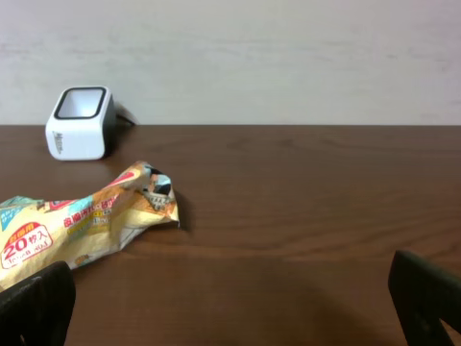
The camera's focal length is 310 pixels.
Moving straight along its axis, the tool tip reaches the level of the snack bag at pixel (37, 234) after 5.4 in.
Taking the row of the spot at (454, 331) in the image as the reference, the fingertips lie above it.
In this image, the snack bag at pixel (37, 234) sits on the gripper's left.
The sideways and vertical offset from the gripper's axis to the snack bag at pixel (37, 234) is 6.0 in to the left and 3.2 in down.
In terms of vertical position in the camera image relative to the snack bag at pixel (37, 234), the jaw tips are further down.
